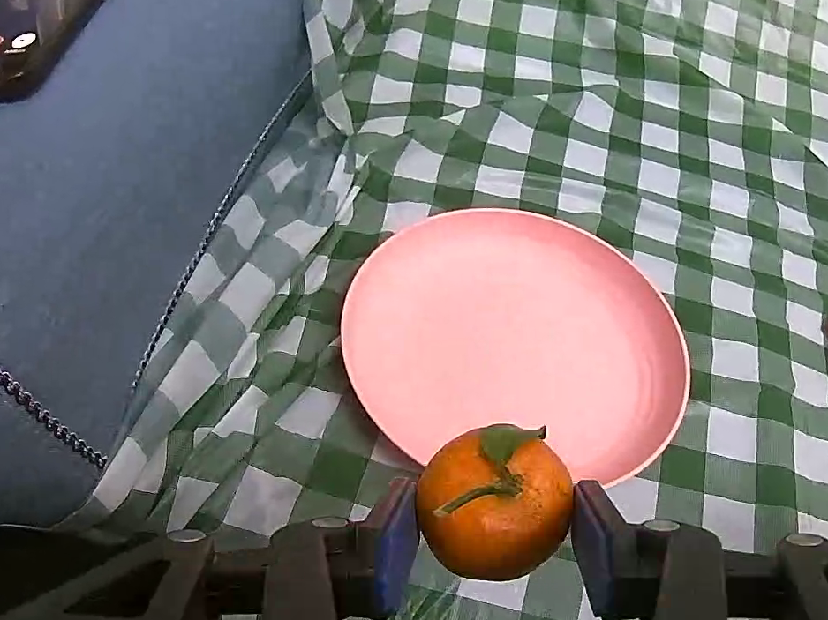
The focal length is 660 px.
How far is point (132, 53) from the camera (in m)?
0.270
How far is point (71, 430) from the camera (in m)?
0.221
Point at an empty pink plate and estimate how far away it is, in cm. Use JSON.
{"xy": [516, 330], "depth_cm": 38.8}
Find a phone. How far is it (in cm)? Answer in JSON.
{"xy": [31, 21], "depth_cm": 23.4}
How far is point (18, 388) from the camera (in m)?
0.194
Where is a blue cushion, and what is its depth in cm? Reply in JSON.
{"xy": [48, 242], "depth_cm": 21.5}
